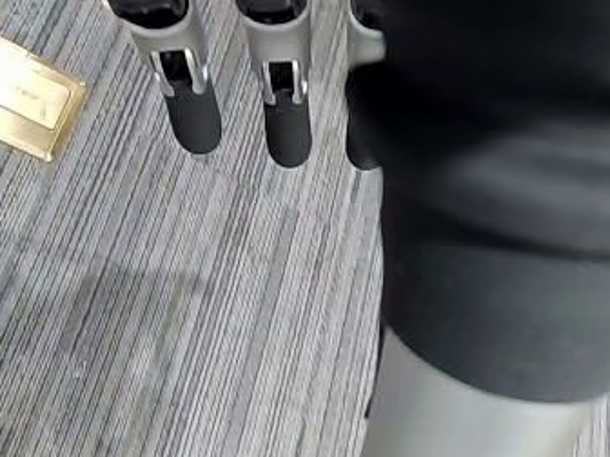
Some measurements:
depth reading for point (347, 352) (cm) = 76.0
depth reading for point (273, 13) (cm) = 13.1
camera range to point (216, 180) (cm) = 74.3
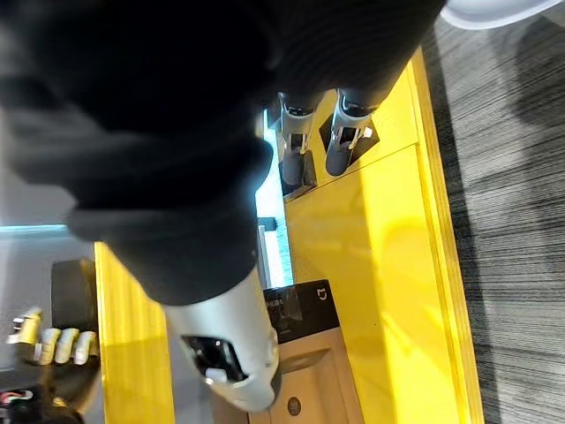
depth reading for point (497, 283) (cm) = 50.5
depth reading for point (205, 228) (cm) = 7.0
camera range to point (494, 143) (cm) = 50.7
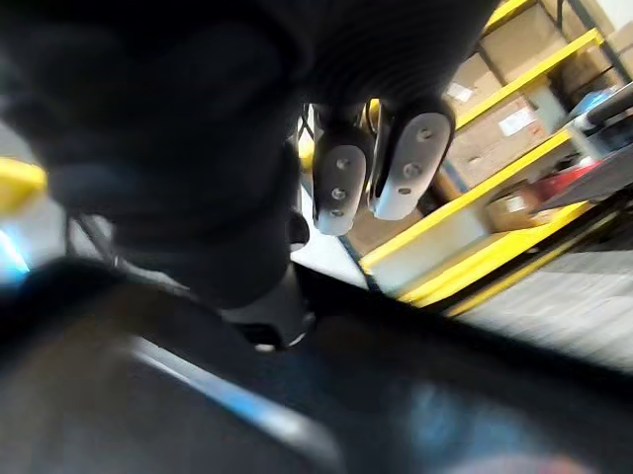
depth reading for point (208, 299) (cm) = 8.5
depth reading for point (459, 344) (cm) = 9.6
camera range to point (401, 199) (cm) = 11.3
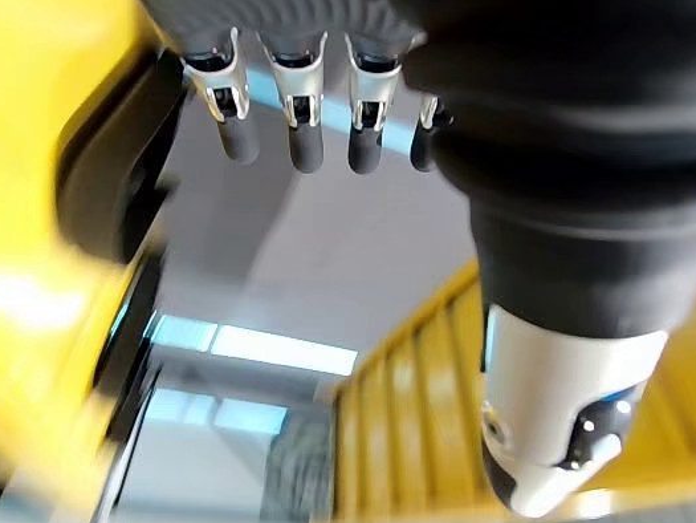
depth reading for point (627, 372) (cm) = 7.3
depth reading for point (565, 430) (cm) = 9.5
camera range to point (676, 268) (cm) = 6.2
